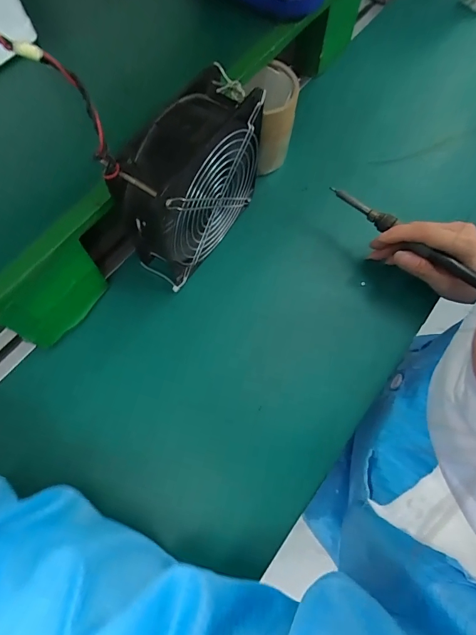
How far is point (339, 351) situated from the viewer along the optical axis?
1.394 feet

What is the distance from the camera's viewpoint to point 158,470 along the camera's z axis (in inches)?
15.01

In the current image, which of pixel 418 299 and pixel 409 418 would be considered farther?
pixel 418 299

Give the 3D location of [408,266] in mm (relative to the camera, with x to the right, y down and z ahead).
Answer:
(170, -51, 368)

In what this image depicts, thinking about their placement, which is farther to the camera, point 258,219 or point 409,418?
point 258,219

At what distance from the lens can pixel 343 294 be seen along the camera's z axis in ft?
1.395

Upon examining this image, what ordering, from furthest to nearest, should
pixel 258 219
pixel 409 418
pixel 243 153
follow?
pixel 258 219, pixel 243 153, pixel 409 418

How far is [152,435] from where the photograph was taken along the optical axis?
0.399 m

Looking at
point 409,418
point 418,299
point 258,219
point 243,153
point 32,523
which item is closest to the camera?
point 32,523

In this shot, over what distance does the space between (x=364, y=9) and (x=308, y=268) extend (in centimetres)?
40.5

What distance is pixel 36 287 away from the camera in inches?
11.88

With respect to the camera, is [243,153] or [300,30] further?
[300,30]

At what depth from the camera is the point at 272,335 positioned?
44.3cm

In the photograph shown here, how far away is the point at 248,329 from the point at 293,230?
0.131 m

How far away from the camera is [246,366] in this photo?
17.32 inches

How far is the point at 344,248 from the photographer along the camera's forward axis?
43.6 cm

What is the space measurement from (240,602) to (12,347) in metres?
0.309

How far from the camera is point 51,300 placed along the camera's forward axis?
33.1cm

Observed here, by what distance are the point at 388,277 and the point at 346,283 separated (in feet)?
0.146

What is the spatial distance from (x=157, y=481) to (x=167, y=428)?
5.6 cm

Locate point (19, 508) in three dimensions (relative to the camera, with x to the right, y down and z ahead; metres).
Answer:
(-0.158, 0.138, 0.268)

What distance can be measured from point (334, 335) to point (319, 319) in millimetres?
26

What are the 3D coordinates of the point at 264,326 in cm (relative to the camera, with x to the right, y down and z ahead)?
(3.2, 1.1, 44.4)
